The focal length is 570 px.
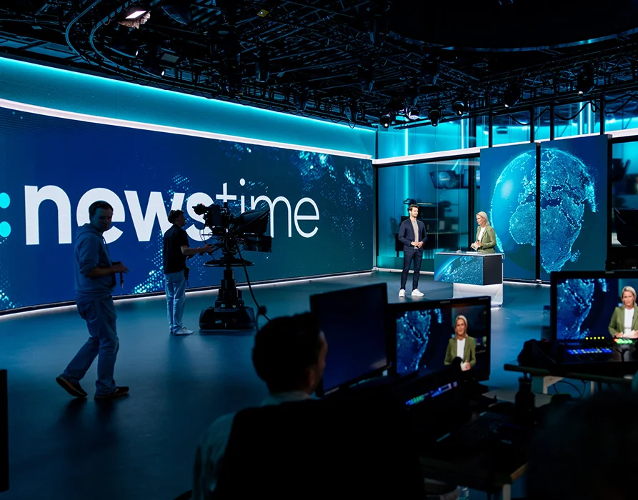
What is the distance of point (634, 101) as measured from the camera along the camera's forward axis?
11.3m

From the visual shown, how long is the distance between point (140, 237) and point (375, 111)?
694 cm

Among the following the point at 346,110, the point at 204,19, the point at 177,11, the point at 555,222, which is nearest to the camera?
the point at 177,11

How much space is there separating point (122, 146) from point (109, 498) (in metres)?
8.18

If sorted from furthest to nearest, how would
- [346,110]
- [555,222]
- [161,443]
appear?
[346,110], [555,222], [161,443]

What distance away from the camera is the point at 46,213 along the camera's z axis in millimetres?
9039

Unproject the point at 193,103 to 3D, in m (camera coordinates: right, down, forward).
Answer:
(-2.54, -2.95, 11.51)

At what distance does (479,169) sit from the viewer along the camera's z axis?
13.5m

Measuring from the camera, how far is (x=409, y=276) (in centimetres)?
1423

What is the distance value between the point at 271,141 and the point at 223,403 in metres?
9.24

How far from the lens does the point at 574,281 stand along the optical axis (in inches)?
122

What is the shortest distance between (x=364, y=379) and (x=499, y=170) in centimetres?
1122

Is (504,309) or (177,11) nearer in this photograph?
(177,11)

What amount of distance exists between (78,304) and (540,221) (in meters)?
10.0

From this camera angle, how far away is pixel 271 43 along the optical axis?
30.4 ft

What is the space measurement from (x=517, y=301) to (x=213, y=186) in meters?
6.24

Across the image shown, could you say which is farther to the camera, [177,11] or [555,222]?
[555,222]

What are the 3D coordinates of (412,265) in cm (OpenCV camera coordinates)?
(257, 42, 1562)

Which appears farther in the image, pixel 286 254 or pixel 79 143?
pixel 286 254

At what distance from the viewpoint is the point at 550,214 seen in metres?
11.9

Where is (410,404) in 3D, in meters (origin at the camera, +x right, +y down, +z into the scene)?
(0.33, 0.55, 2.03)

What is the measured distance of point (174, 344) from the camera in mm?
6664

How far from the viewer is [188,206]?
36.7 ft
